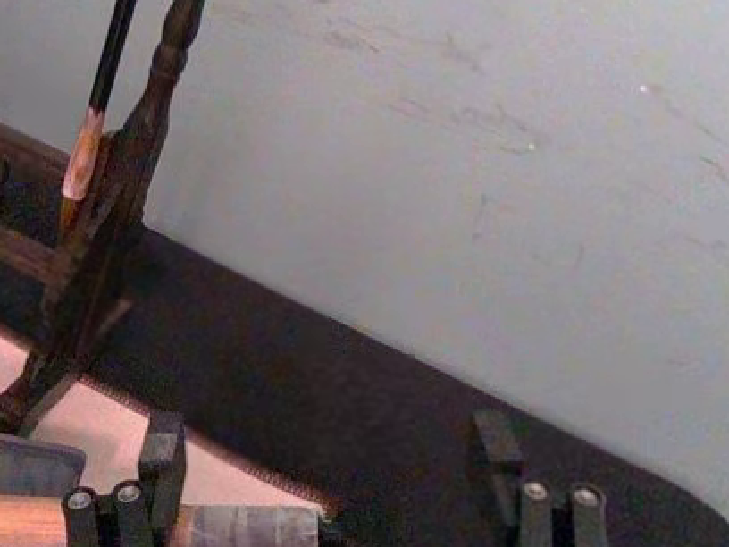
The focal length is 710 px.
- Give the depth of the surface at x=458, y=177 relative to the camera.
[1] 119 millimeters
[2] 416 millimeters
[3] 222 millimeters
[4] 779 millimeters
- [2] 416 millimeters
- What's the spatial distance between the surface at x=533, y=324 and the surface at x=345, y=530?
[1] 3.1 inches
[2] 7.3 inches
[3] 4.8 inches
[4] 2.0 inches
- [2] 7.3 inches
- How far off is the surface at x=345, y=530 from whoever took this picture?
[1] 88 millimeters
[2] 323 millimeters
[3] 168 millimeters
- [2] 323 millimeters
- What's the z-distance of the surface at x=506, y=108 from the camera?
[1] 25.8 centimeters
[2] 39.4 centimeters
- [2] 39.4 centimeters
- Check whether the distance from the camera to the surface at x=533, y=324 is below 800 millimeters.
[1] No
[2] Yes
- [2] Yes
